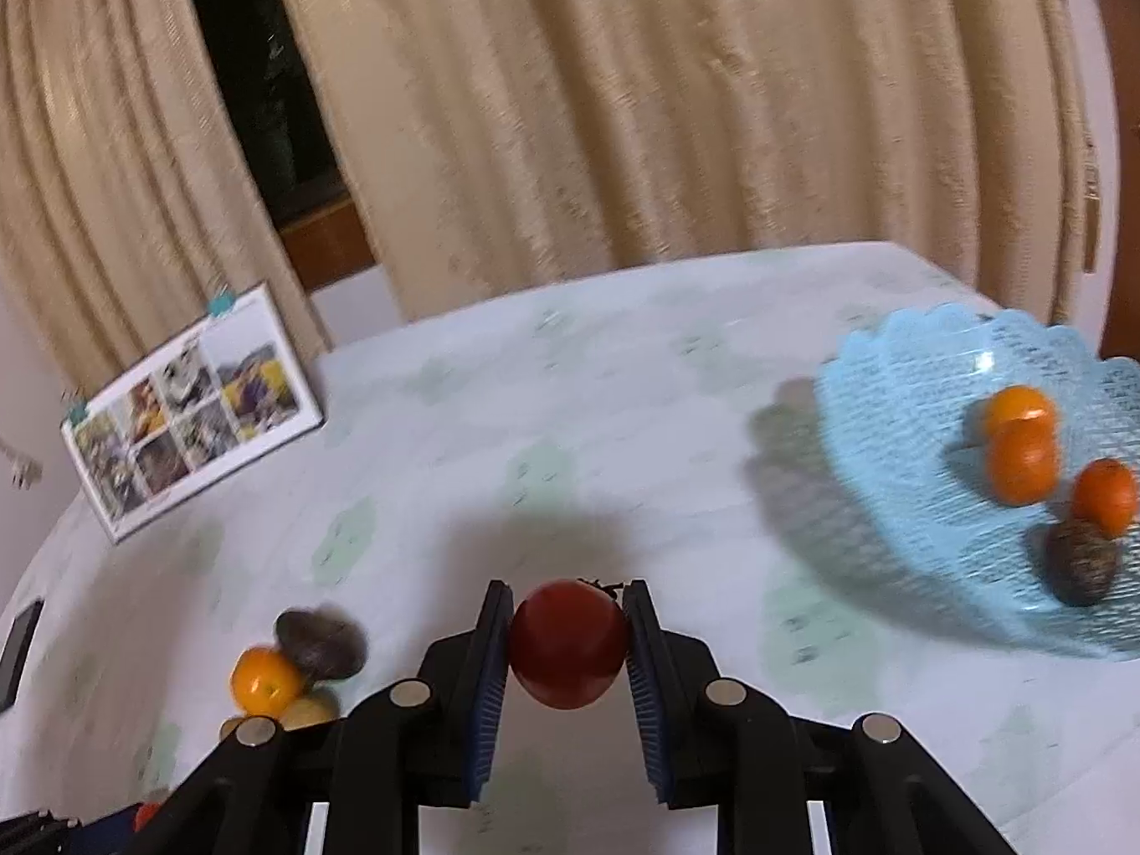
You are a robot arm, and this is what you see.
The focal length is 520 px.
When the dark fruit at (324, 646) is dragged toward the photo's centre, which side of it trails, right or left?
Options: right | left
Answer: left
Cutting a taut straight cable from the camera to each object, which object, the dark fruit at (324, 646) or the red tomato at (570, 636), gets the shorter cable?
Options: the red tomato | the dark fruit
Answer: the red tomato
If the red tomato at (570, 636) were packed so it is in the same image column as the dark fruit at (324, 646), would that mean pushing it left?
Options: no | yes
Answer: yes
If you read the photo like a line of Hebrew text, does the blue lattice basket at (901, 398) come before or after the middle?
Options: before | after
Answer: before
